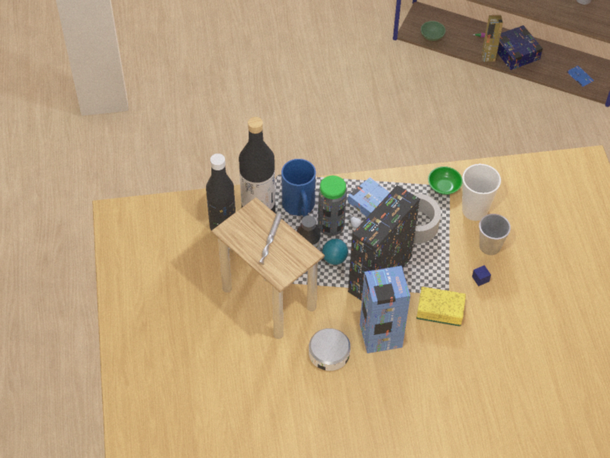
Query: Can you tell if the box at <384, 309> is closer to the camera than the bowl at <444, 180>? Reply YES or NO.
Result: YES
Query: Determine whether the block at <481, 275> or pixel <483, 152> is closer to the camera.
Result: block at <481, 275>
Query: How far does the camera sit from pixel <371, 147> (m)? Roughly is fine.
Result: 3.9
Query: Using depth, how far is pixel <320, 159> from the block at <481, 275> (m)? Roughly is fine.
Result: 1.5
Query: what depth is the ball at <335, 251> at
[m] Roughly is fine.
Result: 2.5
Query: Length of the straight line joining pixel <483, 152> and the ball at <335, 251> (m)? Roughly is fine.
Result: 1.6
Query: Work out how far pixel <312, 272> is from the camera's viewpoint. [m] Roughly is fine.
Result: 2.3
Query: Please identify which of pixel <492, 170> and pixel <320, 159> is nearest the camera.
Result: pixel <492, 170>
